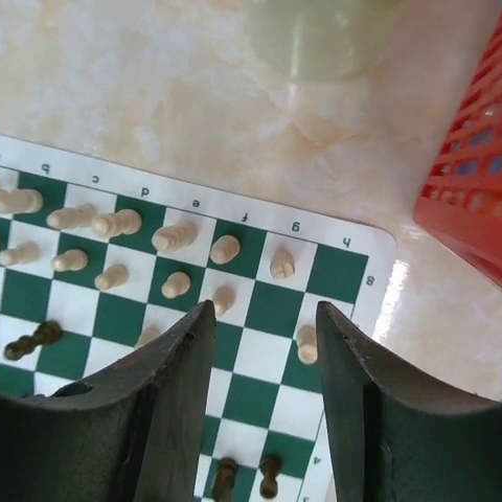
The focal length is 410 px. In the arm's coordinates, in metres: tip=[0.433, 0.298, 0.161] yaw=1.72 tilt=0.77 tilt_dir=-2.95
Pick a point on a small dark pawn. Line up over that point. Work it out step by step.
Small dark pawn: at (47, 334)
Going straight down, the gripper lands at: (276, 263)
Error right in the picture ≈ -0.168 m
Error up in the picture ≈ -0.055 m
Picture right, in the arm's axes = (cos(yaw), sin(yaw)) = (cos(1.72), sin(1.72)) = (-0.149, 0.989)
Picture up, in the arm's axes = (-sin(yaw), cos(yaw)) = (-0.989, -0.149)
Move = error right * picture right + error up * picture up = -0.168 * (-0.149, 0.989) + (-0.055) * (-0.989, -0.149) = (0.079, -0.158) m
Goal = tip + move = (0.433, 0.298) + (0.079, -0.158) = (0.512, 0.140) m
Length of the move = sqrt(0.079^2 + (-0.158)^2) = 0.177 m
Lined up before the move (within 0.02 m)? 0.177 >= 0.02, so no
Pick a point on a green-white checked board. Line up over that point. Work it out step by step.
Green-white checked board: at (266, 400)
Going straight down, the gripper lands at: (276, 263)
Error right in the picture ≈ -0.008 m
Error up in the picture ≈ -0.108 m
Picture right, in the arm's axes = (cos(yaw), sin(yaw)) = (cos(1.72), sin(1.72)) = (-0.149, 0.989)
Picture up, in the arm's axes = (-sin(yaw), cos(yaw)) = (-0.989, -0.149)
Move = error right * picture right + error up * picture up = -0.008 * (-0.149, 0.989) + (-0.108) * (-0.989, -0.149) = (0.108, 0.008) m
Goal = tip + move = (0.433, 0.298) + (0.108, 0.008) = (0.541, 0.306) m
Length of the move = sqrt(0.108^2 + 0.008^2) = 0.108 m
Lined up before the move (within 0.02 m)? 0.108 >= 0.02, so no
